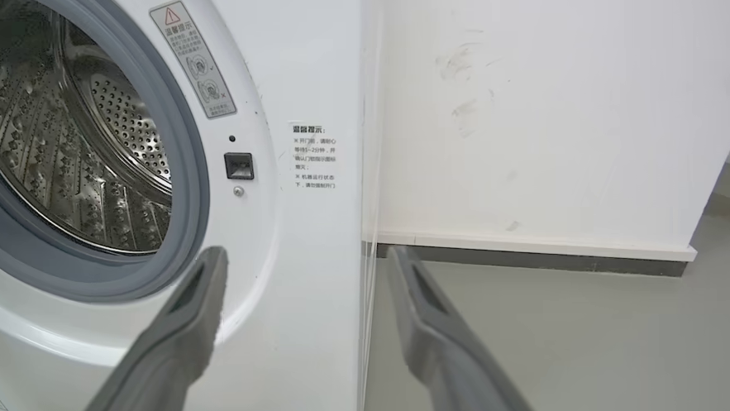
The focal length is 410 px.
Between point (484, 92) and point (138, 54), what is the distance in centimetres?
69.8

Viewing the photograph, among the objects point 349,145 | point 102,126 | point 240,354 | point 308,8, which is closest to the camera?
point 308,8

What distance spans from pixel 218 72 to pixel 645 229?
0.970 m

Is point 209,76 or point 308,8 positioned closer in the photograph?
point 308,8

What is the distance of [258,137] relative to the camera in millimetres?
307

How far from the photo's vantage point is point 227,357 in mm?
399

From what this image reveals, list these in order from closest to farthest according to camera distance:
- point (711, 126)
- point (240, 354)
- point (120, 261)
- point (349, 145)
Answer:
point (349, 145) → point (240, 354) → point (120, 261) → point (711, 126)

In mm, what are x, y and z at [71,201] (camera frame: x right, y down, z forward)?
(-473, -10, 593)

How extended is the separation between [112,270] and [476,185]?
747 millimetres

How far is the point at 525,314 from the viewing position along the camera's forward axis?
2.880 ft

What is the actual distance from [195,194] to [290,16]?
166mm

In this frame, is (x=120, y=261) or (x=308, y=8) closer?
(x=308, y=8)

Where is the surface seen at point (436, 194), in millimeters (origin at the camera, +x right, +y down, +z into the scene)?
(158, -24, 960)

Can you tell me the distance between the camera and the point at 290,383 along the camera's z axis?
411mm

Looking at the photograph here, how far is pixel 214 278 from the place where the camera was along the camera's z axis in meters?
0.090

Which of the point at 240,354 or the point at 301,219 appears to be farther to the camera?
the point at 240,354

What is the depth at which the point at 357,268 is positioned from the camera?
0.336 meters

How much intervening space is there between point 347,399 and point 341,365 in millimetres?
52

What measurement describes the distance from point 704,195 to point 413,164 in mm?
577

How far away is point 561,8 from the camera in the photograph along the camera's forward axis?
0.775 m

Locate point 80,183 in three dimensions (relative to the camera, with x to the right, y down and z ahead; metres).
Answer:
(-0.479, -0.040, 0.625)

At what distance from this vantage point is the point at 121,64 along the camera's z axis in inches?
11.22

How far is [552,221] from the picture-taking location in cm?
96.1
